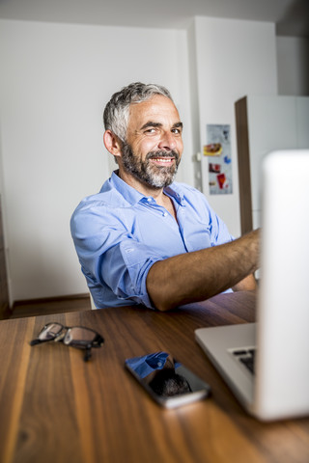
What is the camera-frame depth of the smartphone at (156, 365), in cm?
55.1
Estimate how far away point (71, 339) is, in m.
0.73
